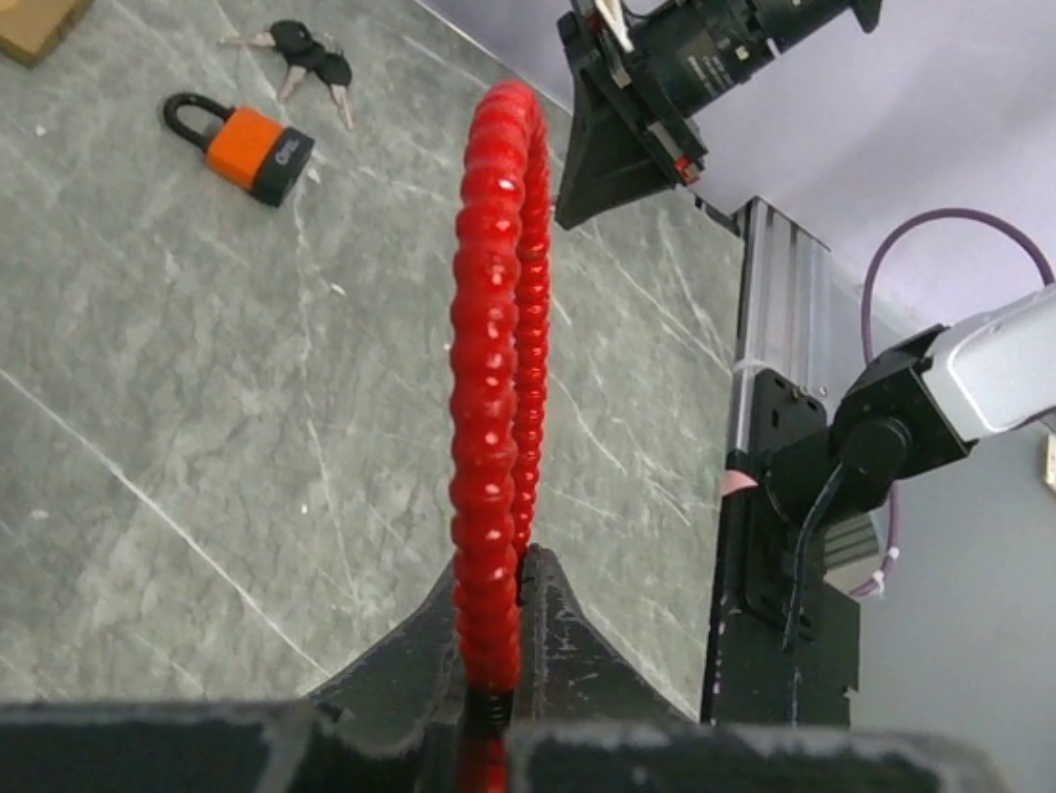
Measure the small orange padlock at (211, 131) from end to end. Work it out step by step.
True size ≈ 7.5 cm
Edges: (163, 107), (298, 175)
Apparent size = √((298 − 163)² + (175 − 107)²) = 151 px
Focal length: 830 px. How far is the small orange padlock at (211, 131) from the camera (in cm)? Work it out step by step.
Depth = focal length × true size / apparent size = 830 × 7.5 / 151 = 41.2 cm
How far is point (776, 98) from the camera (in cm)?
65.0
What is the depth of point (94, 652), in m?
0.320
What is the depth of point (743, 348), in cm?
63.3
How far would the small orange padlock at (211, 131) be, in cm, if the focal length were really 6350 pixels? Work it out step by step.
Depth = focal length × true size / apparent size = 6350 × 7.5 / 151 = 315.4 cm
